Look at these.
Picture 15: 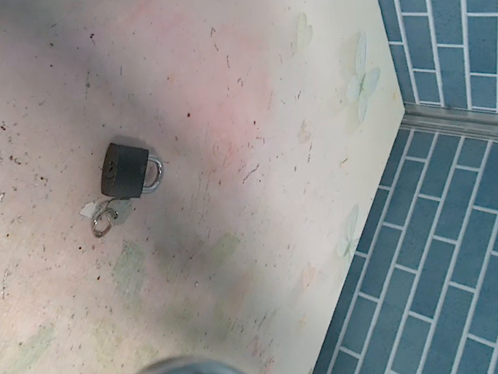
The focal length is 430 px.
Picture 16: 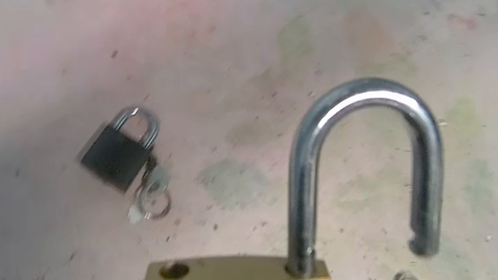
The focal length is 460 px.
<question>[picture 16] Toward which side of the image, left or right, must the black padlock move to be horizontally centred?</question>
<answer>right</answer>
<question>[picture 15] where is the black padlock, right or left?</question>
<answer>left</answer>
